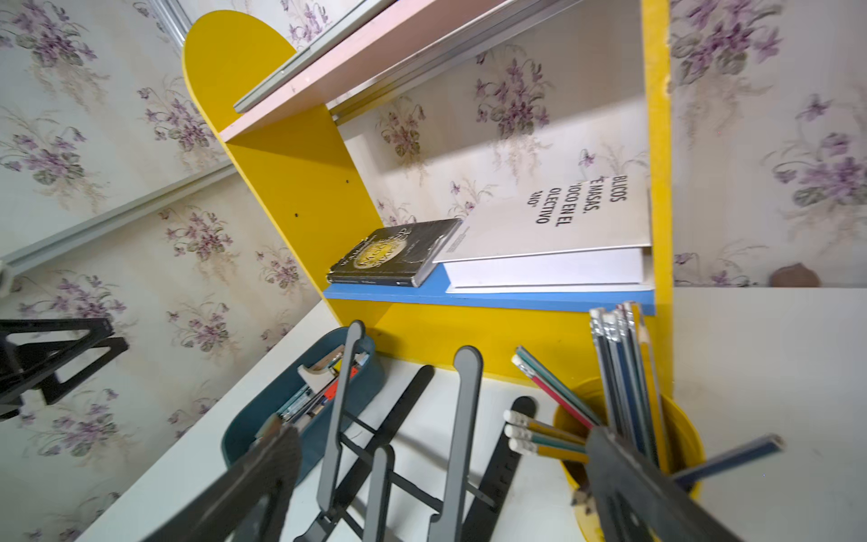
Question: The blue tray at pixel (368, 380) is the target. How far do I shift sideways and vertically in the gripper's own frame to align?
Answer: The gripper should go 10.9 cm left and 27.0 cm down.

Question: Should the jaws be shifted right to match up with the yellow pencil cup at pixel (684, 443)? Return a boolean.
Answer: true

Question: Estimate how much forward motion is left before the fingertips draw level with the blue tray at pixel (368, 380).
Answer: 28.9 cm forward.

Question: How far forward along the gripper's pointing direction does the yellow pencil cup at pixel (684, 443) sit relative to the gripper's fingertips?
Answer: 7.9 cm along the approach axis.

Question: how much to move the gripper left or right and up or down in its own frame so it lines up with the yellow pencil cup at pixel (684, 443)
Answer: Shift 17.3 cm right and 10.9 cm down.

